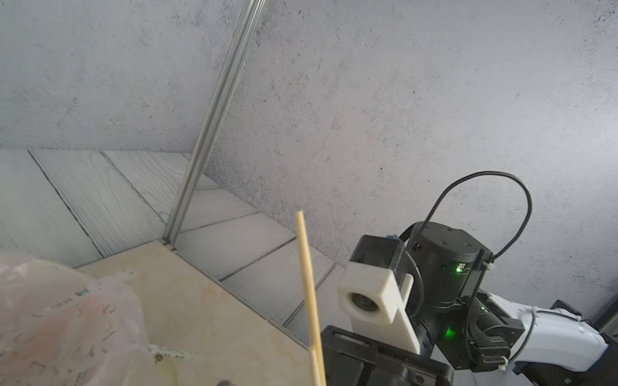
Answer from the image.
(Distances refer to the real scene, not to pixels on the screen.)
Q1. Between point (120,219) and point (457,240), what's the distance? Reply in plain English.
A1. Measured point to point, point (120,219) and point (457,240) are 69.9 cm apart.

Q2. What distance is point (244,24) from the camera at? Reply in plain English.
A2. Point (244,24) is at a depth of 70.9 cm.

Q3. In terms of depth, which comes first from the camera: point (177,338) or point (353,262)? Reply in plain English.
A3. Of point (353,262) and point (177,338), the one nearer the lens is point (353,262).

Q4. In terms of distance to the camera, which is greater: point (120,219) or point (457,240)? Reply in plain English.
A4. Of point (120,219) and point (457,240), the more distant from the viewpoint is point (120,219).

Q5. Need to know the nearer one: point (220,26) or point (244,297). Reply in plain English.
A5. When point (220,26) and point (244,297) are compared by distance to the camera, the closer is point (220,26).

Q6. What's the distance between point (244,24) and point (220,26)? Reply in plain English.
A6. Measured in 3D, the distance from point (244,24) to point (220,26) is 6.4 cm.

